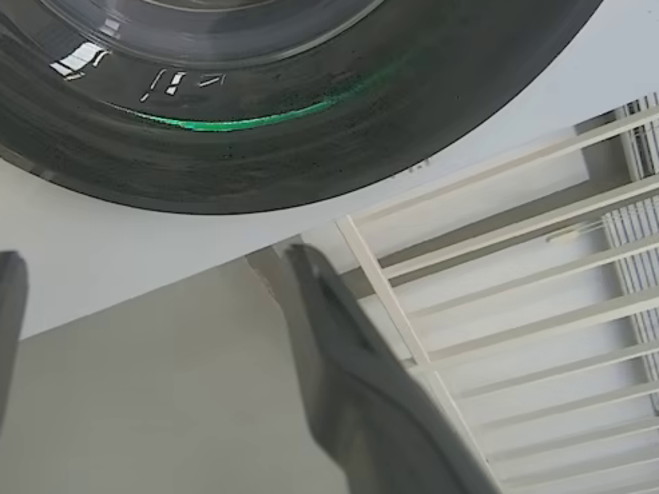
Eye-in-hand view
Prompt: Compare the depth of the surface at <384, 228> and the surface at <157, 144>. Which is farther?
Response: The surface at <384, 228>

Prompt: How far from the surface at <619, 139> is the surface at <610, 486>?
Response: 4.8 feet

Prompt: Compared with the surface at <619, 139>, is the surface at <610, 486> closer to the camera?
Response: No

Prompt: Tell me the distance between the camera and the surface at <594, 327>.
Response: 6.6 feet

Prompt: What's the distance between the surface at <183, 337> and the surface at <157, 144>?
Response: 2.5 feet

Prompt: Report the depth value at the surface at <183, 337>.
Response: 3.8 feet

